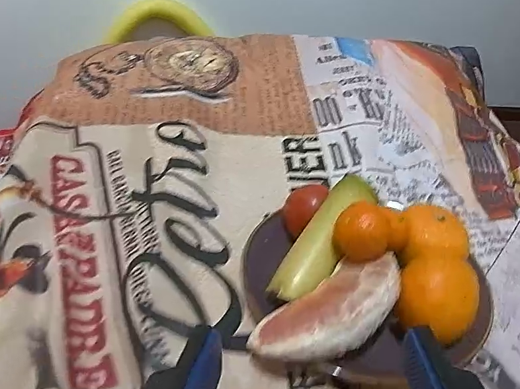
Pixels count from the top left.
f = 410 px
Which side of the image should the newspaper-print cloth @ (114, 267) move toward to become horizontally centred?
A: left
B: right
B
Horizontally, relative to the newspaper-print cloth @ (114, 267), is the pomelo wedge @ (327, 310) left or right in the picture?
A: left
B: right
B
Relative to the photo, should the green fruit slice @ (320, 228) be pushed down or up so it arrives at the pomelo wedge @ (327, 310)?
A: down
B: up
A
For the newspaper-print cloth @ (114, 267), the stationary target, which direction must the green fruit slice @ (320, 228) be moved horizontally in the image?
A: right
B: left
B
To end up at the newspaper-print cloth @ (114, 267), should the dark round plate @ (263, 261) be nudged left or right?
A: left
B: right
A
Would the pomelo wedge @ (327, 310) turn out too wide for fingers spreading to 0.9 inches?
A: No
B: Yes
B
